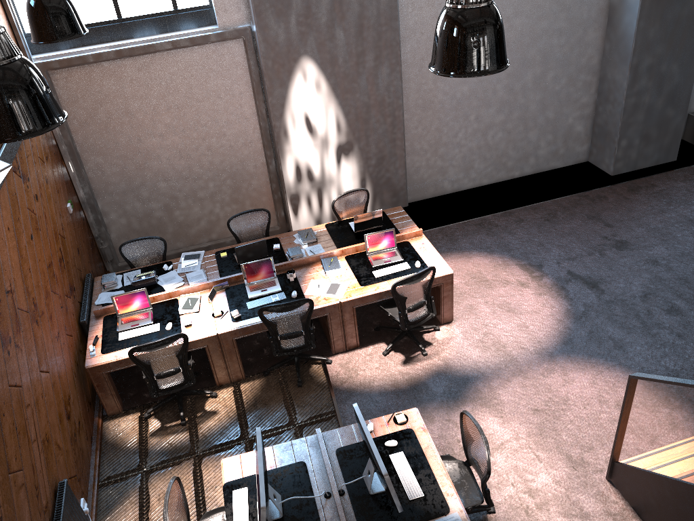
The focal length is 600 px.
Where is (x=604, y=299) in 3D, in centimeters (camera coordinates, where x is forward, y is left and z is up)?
(739, -317, -48)

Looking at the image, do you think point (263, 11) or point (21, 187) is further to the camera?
point (263, 11)

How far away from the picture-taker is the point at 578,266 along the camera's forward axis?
7.99 meters

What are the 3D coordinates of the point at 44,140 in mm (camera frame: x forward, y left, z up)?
(7219, 3635, 1445)

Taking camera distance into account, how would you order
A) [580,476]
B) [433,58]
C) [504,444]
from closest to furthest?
1. [433,58]
2. [580,476]
3. [504,444]

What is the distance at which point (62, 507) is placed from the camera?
15.5ft

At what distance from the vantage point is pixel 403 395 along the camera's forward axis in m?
6.42

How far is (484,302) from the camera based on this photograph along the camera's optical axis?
7.55m

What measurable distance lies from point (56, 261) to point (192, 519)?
309 cm

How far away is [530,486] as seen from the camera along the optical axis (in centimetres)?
537

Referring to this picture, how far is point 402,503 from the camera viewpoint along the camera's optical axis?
4533 millimetres

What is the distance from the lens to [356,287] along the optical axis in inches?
270

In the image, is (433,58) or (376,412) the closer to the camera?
(433,58)

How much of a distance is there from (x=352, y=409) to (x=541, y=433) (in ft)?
6.20

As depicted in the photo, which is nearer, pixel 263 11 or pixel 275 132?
pixel 263 11

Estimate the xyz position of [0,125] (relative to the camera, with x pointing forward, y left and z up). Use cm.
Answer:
(283, 163, 63)

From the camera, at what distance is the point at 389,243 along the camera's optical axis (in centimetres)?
735

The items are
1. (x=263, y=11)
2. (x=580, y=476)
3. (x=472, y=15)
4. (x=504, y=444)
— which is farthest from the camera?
(x=263, y=11)

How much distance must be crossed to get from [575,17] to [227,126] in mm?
5446

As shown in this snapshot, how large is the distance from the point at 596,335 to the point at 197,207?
18.7ft

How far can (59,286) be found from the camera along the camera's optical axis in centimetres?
636

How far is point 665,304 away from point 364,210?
3.94 metres

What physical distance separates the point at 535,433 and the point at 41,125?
4.99 m
